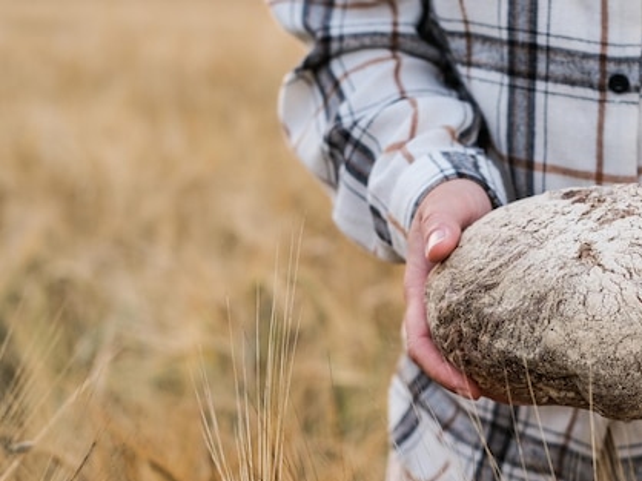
1. How far away does the shirt cuff at x=424, y=183 sit from the point where this was shot, in m? Digits only.
1.41
2. Tell me the distance from the viewpoint to the round bread loaf at x=621, y=295. Use m. Digits only.
1.23
3. What's the spatial distance between the round bread loaf at x=621, y=295 and the shirt cuff at x=424, y=183, in m? Digits only.
0.24
4. Between the spot at pixel x=585, y=265 and the spot at pixel x=357, y=220, what's the distance, in m? Digits only.
0.34
5. The spot at pixel x=459, y=427 or the spot at pixel x=513, y=308: which one is nearer the camera?
spot at pixel x=513, y=308
6. Does the spot at pixel x=357, y=220 appear deeper in the image than the spot at pixel x=585, y=265?
Yep.
